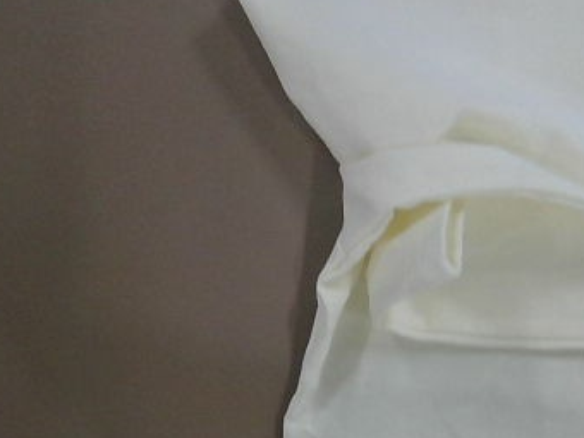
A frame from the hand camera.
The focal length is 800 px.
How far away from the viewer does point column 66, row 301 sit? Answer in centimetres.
33.8
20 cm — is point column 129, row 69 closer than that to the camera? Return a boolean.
false
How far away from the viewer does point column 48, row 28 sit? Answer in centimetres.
35.8
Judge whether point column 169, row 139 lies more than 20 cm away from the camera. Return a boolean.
true
